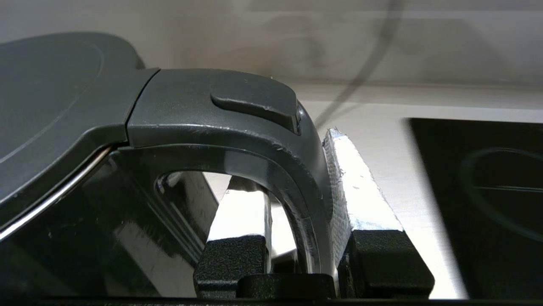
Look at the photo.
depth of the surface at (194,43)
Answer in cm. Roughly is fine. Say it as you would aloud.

fifty-five centimetres

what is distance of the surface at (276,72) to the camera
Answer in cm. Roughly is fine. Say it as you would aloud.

fifty-eight centimetres

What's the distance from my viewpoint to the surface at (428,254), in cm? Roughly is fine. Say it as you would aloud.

thirty-seven centimetres

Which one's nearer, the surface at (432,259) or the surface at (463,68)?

the surface at (432,259)

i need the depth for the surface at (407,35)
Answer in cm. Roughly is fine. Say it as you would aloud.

fifty-one centimetres

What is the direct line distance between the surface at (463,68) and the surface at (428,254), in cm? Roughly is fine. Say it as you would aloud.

thirty-nine centimetres

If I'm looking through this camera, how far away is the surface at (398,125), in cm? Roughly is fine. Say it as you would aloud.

fifty-seven centimetres

